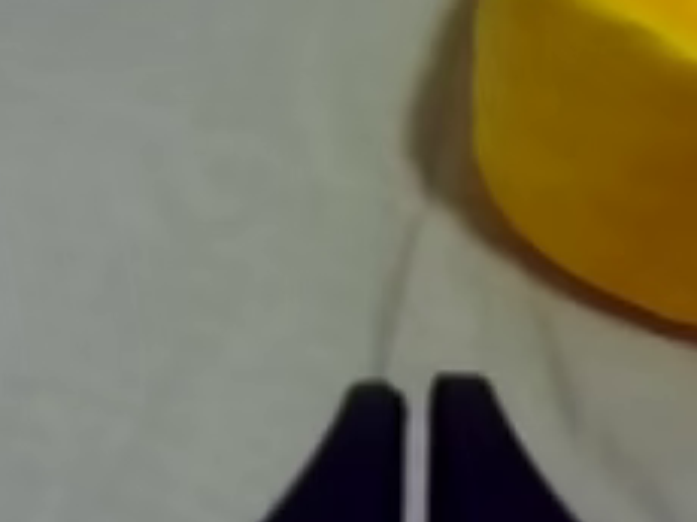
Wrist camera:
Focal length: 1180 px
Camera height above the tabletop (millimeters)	263
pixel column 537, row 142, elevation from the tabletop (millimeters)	49
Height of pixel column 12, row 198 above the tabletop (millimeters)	0
